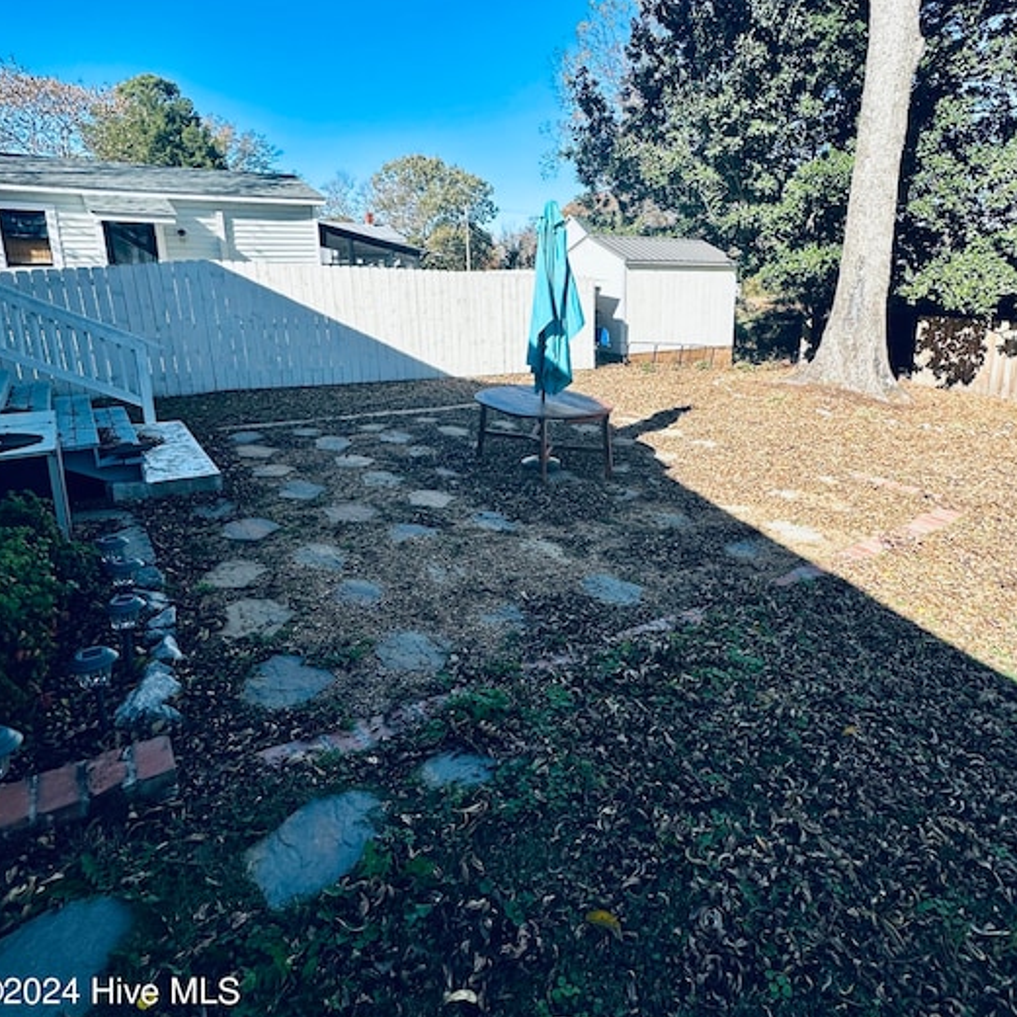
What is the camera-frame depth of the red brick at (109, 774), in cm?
190.0
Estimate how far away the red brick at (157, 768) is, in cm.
194.9
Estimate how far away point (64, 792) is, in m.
1.81
